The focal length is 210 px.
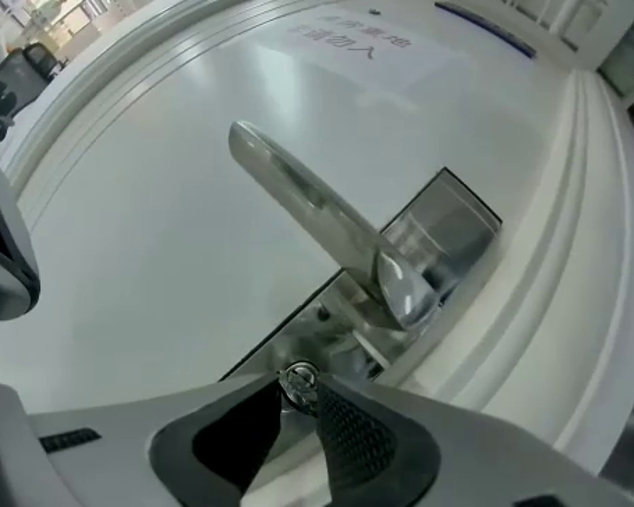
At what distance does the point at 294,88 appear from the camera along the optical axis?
0.210 meters

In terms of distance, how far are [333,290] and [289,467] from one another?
0.417ft

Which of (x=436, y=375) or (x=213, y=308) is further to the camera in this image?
(x=213, y=308)

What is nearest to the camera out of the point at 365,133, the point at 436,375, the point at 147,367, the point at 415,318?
the point at 415,318

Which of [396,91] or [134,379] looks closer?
[134,379]

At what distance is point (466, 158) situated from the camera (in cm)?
17.4

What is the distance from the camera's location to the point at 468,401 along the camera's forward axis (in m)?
0.090

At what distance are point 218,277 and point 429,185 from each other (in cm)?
18.5

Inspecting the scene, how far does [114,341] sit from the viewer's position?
5.34 inches

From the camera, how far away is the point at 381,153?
177 millimetres

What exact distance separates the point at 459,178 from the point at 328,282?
147mm

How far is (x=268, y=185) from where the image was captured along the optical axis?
10.3 cm

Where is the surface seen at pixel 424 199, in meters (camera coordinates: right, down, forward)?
(0.085, -0.043, 0.159)

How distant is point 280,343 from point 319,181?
101 mm

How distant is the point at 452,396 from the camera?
0.094m

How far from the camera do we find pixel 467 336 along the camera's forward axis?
0.114 m

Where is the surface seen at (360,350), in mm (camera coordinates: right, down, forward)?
(28, 60, 122)

